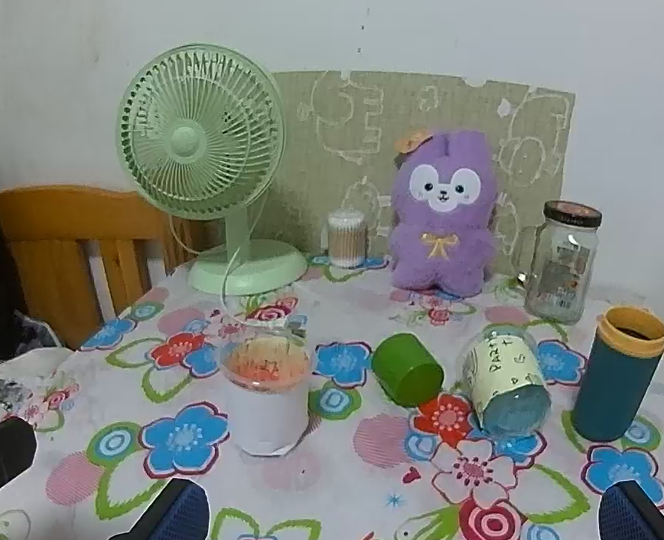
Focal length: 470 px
- How far does the camera sit from point (52, 309)?
- 945 mm
- Point (558, 220) or point (235, 254), which one's closer?
- Point (558, 220)
- If you stretched a string from point (52, 309) straight to point (177, 234), how long would it be?
- 452 mm
